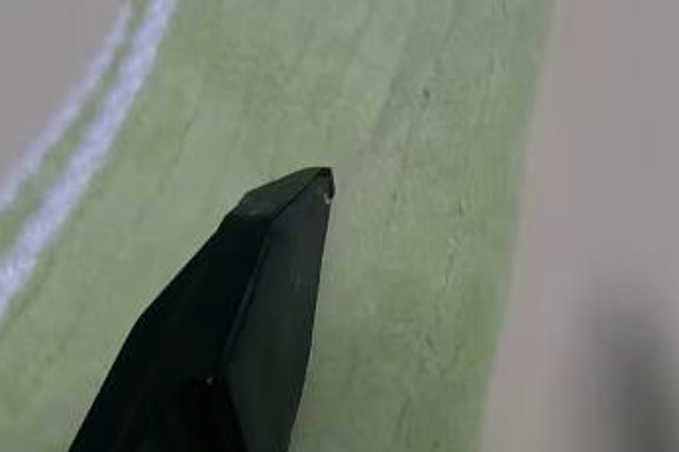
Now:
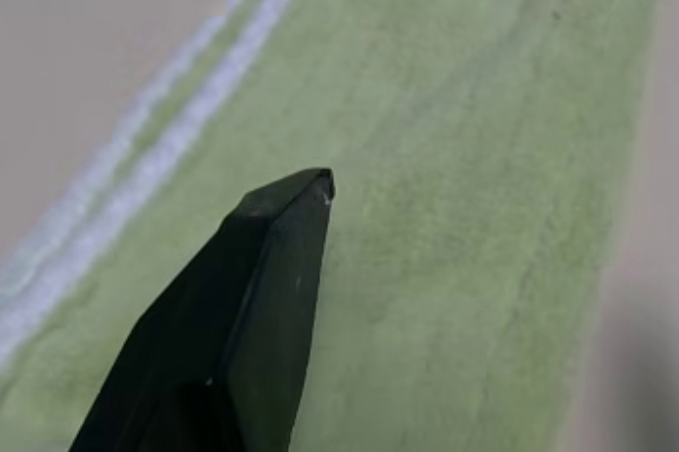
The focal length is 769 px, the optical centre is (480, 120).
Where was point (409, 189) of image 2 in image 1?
hidden
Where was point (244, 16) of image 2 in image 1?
[88, 107]
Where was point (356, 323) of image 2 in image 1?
out of view
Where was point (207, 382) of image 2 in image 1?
on the gripper
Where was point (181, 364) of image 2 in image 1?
on the gripper
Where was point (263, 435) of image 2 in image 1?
on the gripper
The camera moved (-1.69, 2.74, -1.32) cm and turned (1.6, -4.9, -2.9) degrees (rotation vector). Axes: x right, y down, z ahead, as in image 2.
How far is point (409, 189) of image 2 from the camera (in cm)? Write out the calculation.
Match in image 1: hidden, so can't triangulate
Estimated depth ≈ 18.2 cm
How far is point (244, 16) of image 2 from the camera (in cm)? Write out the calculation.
Match in image 1: (88, 107)
Lens distortion: small
Without the rotation = (88, 107) rotated by (-1.6, 4.9, 2.9) degrees = (168, 111)
Parallax in y = 111 − 16 = 95 px
Pixels from centre = 111 − 120 = -9 px
Depth = (focal length × move down − pixels from centre × move ahead) ÷ parallax = (769 × 2.74 − (-9) × (-1.32)) ÷ 95 = (2107.06 − 11.88) ÷ 95 = 2095.18 ÷ 95 = 22.1 cm
